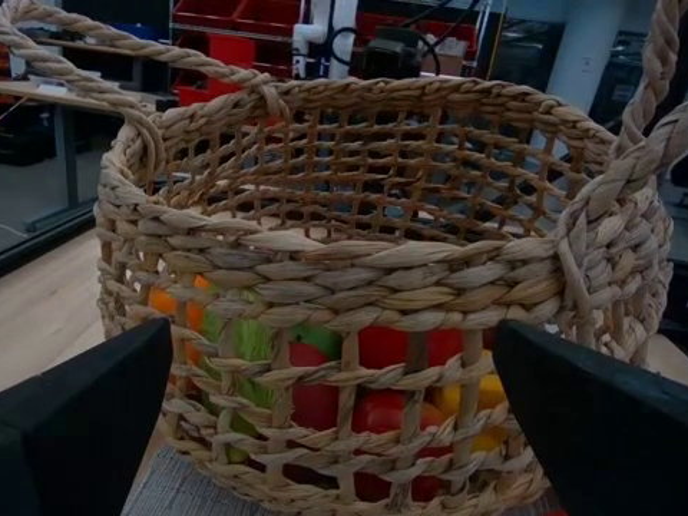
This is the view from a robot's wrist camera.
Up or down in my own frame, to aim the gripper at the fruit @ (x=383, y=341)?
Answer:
Down
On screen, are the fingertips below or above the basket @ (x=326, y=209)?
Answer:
Below
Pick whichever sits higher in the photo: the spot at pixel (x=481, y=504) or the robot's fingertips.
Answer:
The robot's fingertips
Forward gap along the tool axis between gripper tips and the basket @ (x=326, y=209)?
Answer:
About 11.5 inches
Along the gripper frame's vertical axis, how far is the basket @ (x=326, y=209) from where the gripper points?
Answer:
Down: 1.5 inches
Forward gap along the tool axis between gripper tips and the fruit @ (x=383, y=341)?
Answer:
About 2.0 inches
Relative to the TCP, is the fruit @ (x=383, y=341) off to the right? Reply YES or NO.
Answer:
YES
